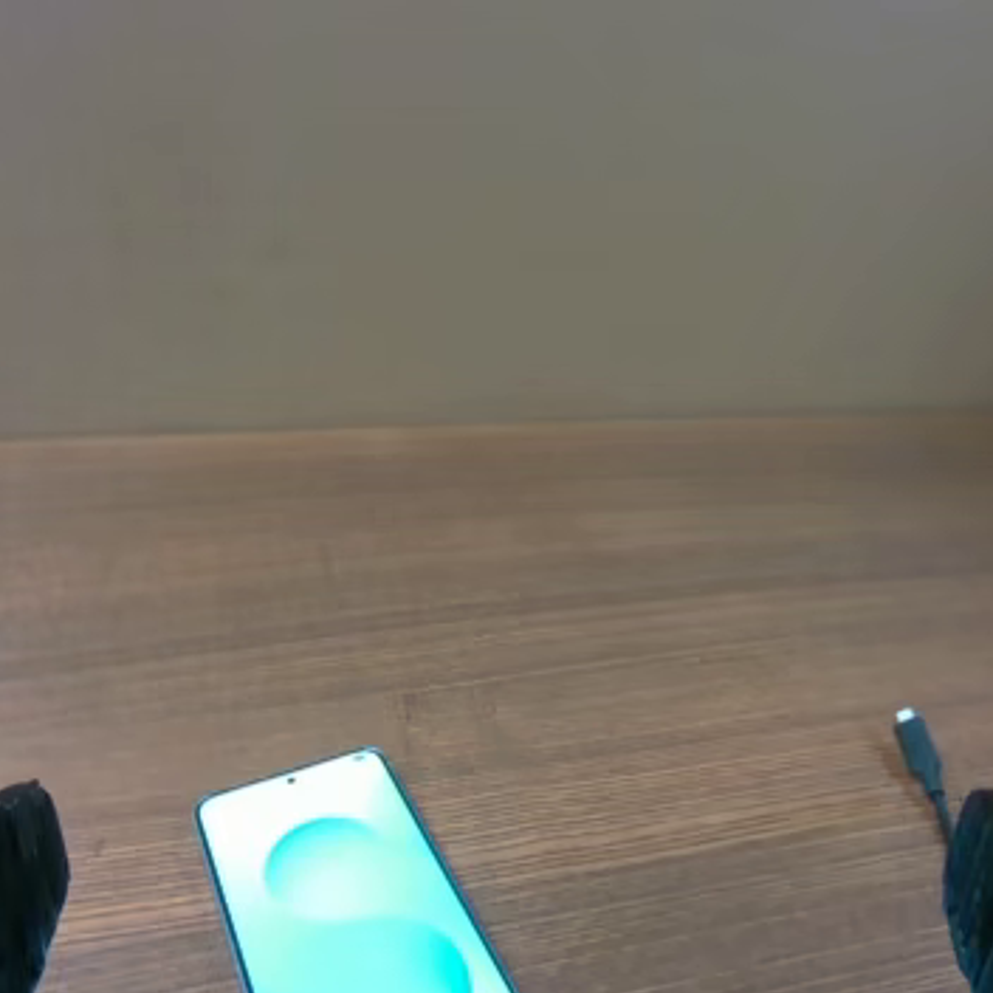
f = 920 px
Along its own axes, the gripper should go toward the phone seen at (359, 943) by 4.8 cm to the left and 16.6 cm down.
Ignoring sideways offset, the phone seen at (359, 943) is ahead of the fingertips along the gripper's axis by 11.8 cm.
